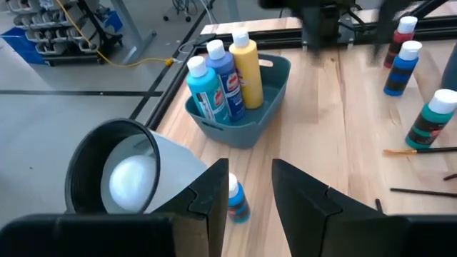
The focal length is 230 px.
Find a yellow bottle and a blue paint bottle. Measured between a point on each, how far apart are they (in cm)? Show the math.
Yellow bottle: pixel (243, 47), depth ≈ 39.9 cm
Blue paint bottle: pixel (407, 59), depth ≈ 39.0 cm
Difference across the image ≈ 28.0 cm
Depth difference = 39.9 - 39.0 = 0.9 cm
Straight-line distance = √(difference across the image² + depth difference²) = √(28.0² + 0.9²) = 28.0 cm
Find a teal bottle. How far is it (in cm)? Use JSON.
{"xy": [438, 110], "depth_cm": 31.0}
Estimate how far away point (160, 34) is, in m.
2.935
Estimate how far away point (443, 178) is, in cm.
33.0
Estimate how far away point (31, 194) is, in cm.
159.6
